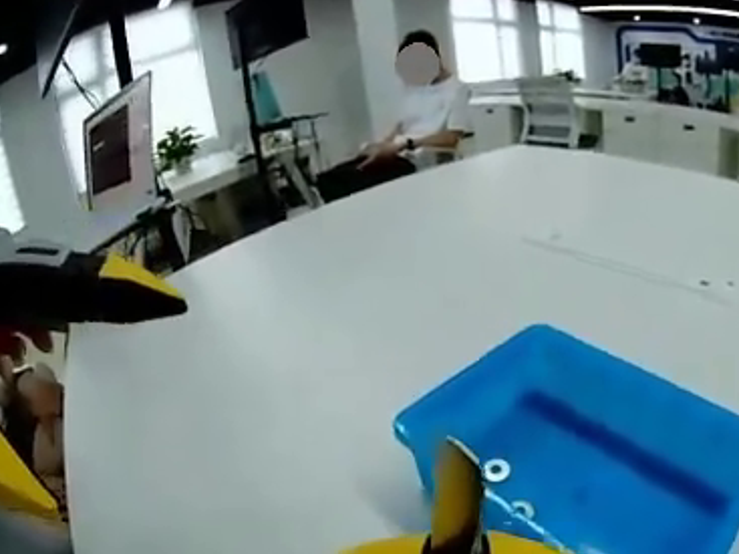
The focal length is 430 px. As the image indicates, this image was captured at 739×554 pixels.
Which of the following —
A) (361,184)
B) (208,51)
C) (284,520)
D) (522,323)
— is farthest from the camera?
(208,51)

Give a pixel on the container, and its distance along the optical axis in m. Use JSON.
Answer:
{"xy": [609, 458], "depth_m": 0.202}

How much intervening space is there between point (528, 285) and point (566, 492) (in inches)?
9.72

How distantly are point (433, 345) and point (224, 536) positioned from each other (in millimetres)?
223

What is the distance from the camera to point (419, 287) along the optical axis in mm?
448

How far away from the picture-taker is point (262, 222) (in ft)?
8.379

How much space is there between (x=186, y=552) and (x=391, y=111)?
402.7 centimetres

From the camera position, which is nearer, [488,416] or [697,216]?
[488,416]

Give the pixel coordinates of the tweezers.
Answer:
(452, 508)

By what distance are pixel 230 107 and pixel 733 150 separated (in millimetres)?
4382

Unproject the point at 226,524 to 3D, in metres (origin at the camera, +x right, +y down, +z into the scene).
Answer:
(-0.098, 0.150, 0.225)

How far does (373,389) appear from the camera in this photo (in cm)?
31.6

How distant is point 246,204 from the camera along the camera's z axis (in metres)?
2.578

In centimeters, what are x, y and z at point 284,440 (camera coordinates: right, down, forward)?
(-6.4, 11.4, 28.5)

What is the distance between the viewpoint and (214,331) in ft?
1.512

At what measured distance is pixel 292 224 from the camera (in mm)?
774

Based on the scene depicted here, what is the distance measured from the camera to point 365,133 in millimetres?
4659

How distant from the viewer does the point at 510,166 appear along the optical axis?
0.885 m

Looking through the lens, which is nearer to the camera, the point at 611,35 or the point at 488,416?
the point at 488,416
